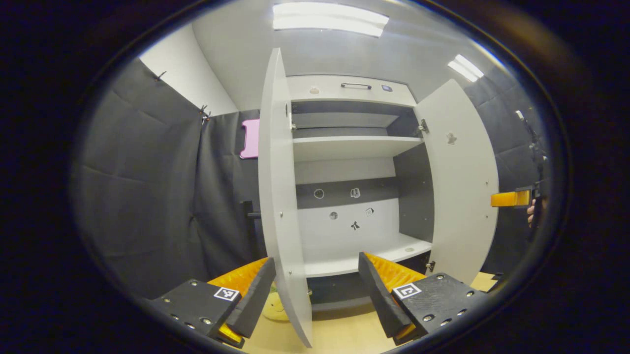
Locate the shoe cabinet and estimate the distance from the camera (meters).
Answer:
[352,91], 0.371 meters

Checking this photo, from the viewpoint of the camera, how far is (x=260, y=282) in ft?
0.288

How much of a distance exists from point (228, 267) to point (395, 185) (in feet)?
3.155

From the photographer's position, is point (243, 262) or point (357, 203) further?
point (243, 262)

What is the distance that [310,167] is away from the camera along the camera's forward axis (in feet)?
1.723

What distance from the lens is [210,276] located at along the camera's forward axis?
620 mm

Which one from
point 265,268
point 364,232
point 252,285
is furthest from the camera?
point 364,232

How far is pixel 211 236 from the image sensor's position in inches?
26.21

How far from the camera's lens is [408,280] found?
0.234ft

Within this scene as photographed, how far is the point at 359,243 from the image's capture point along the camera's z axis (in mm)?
498

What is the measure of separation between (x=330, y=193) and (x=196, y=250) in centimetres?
82.7

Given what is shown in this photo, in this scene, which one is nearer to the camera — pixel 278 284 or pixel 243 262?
pixel 278 284

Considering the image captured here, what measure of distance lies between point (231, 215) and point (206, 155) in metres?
0.401

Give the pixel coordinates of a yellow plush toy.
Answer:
(273, 306)

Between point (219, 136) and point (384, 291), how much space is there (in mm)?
978

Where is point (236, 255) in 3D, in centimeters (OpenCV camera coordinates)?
(-41.4, 46.2, 68.0)

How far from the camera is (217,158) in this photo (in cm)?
73.4

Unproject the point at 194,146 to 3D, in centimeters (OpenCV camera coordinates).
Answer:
(-73.8, -23.2, 75.2)

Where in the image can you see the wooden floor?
(344, 335)

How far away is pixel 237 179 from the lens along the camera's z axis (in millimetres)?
740
